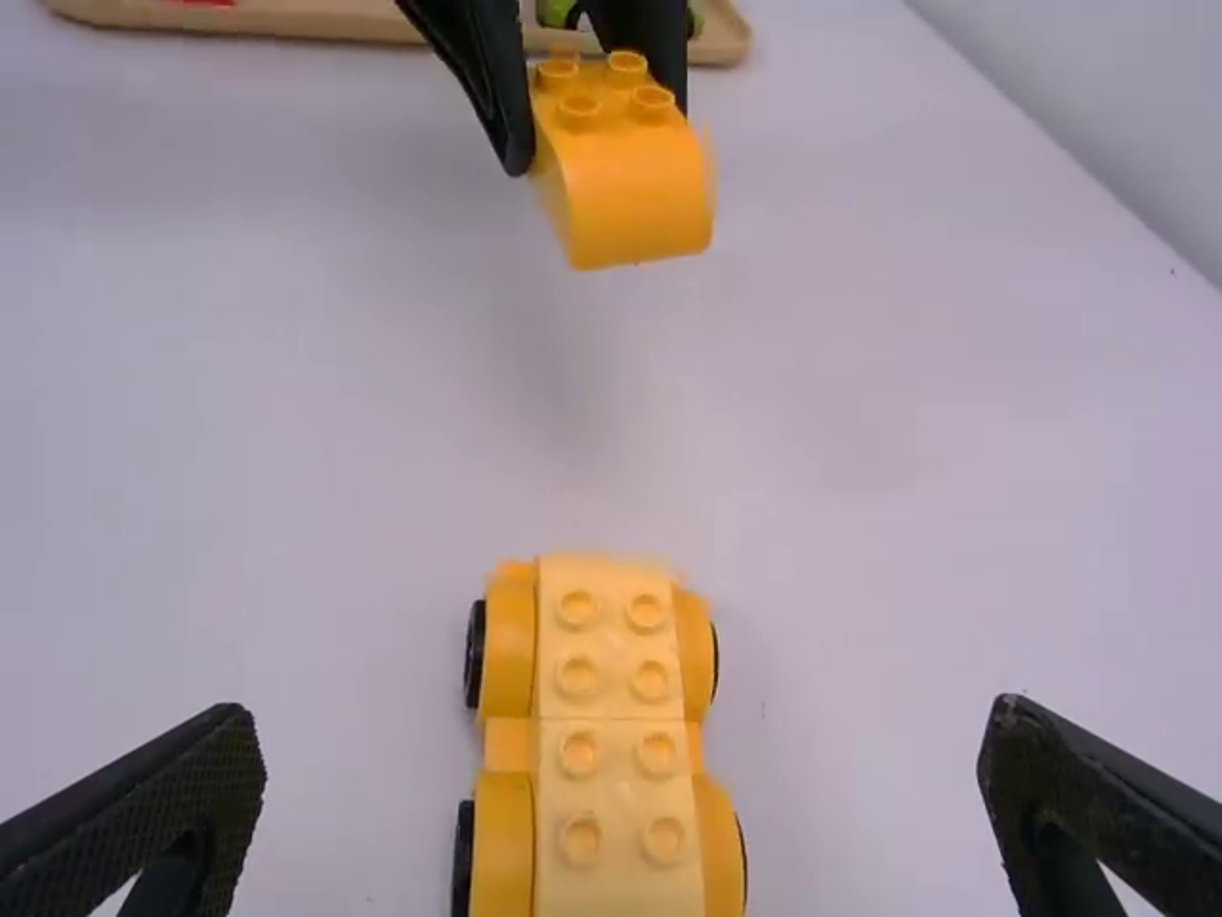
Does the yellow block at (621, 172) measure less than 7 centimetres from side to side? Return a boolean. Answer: true
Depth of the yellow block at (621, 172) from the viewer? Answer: ~15.1 centimetres
